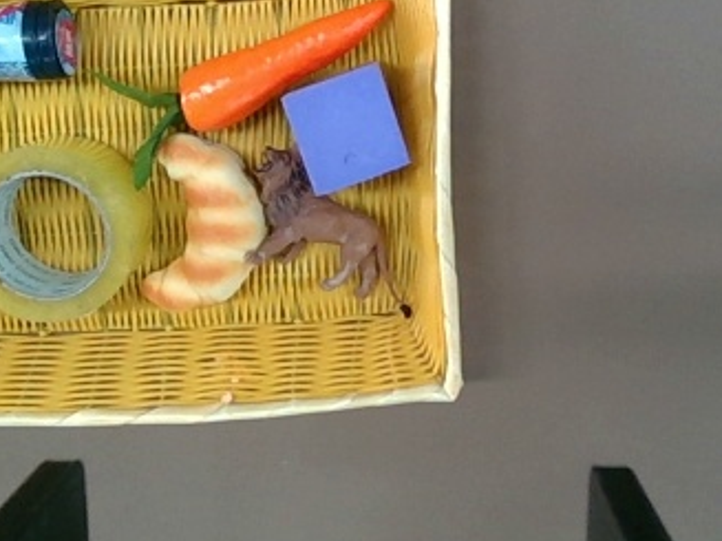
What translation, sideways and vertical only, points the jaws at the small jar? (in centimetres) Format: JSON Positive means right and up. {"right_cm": -20.7, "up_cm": 9.9}
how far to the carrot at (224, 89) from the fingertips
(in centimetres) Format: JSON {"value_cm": 38.4}
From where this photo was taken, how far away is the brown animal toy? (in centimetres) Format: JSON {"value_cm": 53.6}
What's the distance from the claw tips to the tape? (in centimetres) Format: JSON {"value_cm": 43.2}
